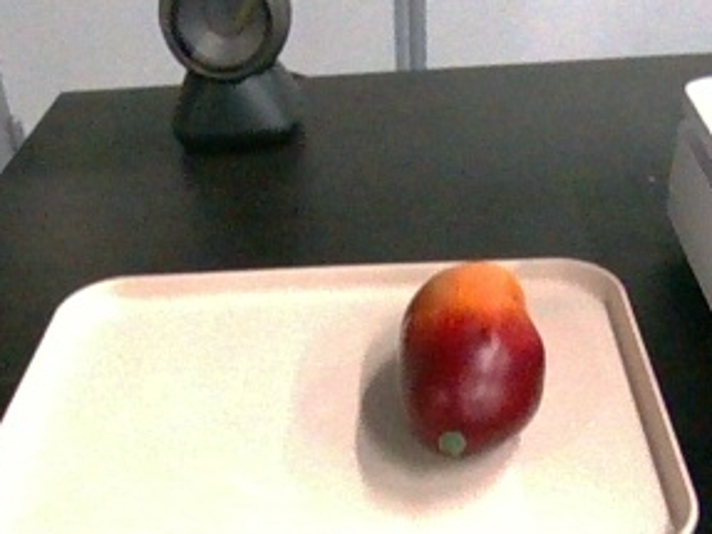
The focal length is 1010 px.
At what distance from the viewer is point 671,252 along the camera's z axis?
569 mm

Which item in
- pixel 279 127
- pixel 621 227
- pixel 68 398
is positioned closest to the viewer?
pixel 68 398

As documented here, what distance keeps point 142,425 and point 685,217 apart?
29.9 centimetres

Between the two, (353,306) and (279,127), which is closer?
(353,306)

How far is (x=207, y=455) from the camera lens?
0.445m

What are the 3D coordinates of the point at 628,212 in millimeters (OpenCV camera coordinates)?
(163, -31, 614)

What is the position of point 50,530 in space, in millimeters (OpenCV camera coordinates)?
(-130, 112, 410)

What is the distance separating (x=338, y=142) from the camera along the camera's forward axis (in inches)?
29.08

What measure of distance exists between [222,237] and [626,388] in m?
0.277

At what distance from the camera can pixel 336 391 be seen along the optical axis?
478mm

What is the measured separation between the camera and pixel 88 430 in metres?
0.467

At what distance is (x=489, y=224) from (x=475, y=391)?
22.7cm

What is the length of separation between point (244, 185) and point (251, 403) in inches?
9.72

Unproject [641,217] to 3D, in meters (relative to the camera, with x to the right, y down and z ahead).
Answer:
(0.168, -0.028, 0.606)

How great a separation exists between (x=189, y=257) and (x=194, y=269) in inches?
0.60

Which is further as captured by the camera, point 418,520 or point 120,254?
point 120,254

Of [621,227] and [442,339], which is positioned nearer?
[442,339]

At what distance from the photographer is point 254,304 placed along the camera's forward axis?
21.77 inches

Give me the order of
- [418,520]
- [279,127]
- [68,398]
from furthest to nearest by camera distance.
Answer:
[279,127] > [68,398] > [418,520]

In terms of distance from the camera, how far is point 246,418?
46.7cm

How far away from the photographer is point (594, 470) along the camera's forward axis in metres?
0.417

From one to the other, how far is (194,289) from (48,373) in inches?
3.95

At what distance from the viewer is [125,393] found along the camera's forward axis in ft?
1.606
